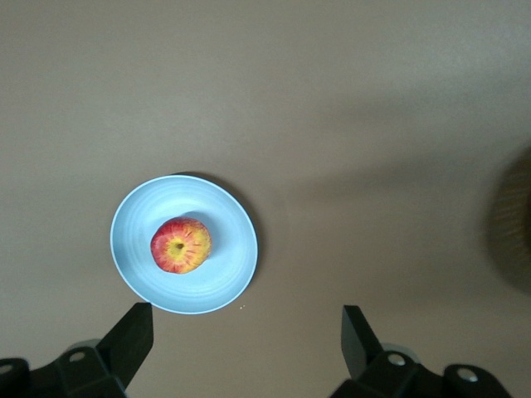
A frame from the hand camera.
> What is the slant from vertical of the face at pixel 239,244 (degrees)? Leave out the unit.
76
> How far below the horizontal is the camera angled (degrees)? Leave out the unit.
76
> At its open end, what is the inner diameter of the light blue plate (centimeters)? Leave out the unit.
19
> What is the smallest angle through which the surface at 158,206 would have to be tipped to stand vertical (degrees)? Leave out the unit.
80
